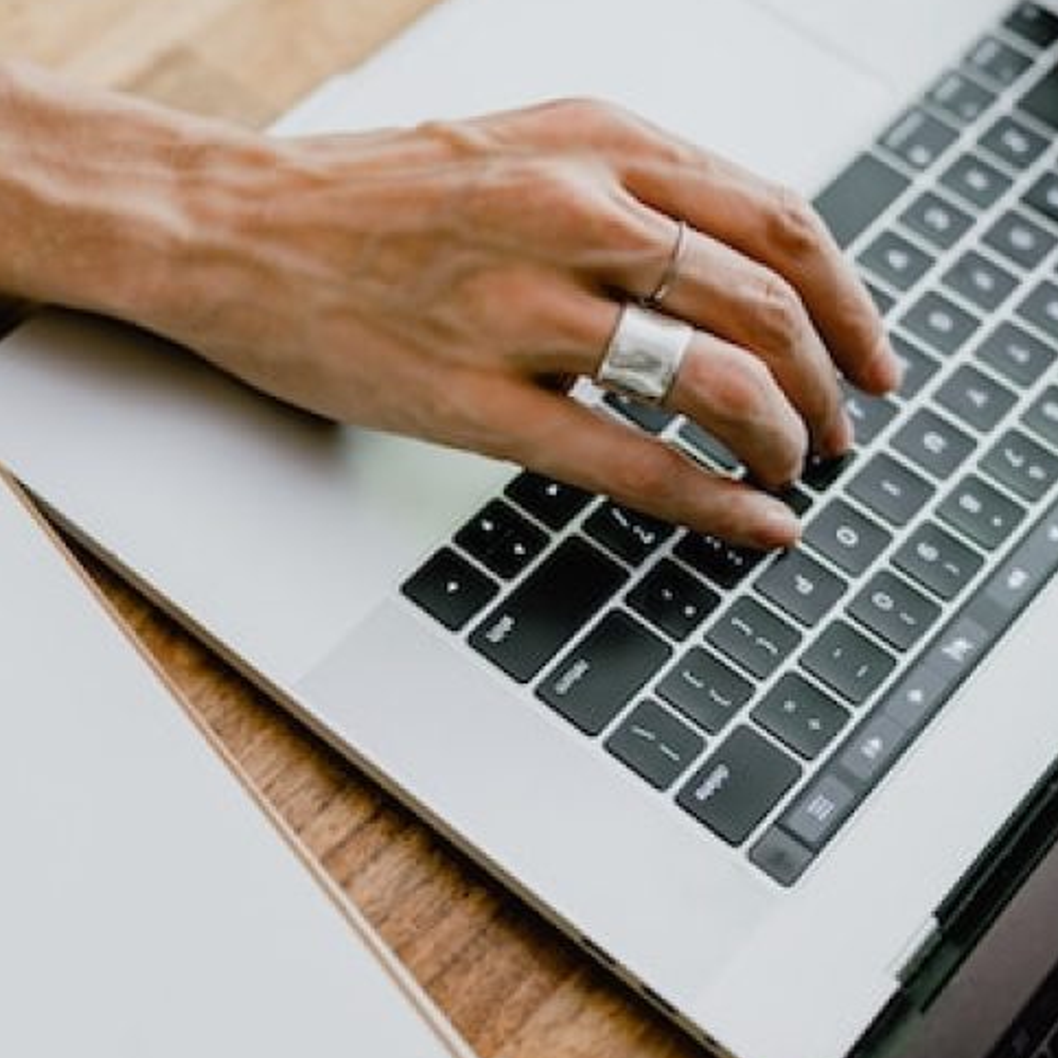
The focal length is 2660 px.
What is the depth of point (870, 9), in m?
0.813
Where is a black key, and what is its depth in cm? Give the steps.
Location: (546, 610)
Edges: (491, 662), (610, 557)
Span in pixels = sqrt((610 - 491)^2 + (662 - 557)^2) = 159 px
Real span: about 4.1 cm
Distance from the camera = focal length * real span / span in pixels = 2660 * 4.1 / 159 = 68.6 cm
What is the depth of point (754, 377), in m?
0.698
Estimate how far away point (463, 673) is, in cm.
67.9
